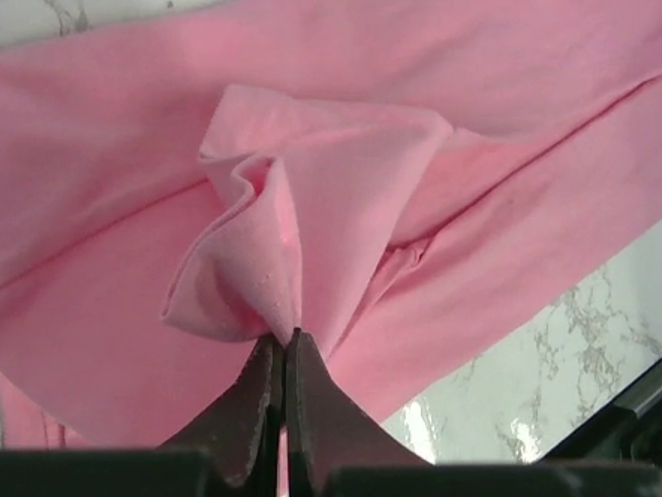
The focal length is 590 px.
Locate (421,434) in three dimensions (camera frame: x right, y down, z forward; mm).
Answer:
(57, 118, 370)

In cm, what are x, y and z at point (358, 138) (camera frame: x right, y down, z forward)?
(1.3, -5.4, 29.1)

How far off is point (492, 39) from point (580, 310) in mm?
210

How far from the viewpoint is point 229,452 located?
0.245ft

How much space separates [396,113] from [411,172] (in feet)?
0.12

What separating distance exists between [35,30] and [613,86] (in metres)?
0.38

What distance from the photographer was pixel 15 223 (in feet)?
0.73

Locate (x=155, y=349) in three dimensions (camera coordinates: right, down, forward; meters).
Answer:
(-0.079, 0.045, 0.256)

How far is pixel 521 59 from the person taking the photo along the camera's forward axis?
1.254 ft

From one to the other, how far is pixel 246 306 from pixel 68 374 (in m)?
0.14

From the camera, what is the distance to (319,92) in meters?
0.30

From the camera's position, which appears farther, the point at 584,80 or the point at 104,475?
the point at 584,80

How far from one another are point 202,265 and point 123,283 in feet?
0.42

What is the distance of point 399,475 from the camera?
3.3 centimetres

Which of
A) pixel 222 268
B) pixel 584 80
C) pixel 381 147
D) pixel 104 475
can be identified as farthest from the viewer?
pixel 584 80

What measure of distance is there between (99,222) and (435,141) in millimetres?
179

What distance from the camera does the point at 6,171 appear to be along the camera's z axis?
221 millimetres

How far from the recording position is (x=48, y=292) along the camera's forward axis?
9.26 inches

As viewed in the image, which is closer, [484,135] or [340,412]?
[340,412]

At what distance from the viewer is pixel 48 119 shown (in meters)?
0.23

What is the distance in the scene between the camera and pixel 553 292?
16.75 inches

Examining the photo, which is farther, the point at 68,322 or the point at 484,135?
the point at 484,135

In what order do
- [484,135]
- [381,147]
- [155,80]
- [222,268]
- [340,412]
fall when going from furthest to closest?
[484,135] > [381,147] > [155,80] > [222,268] > [340,412]
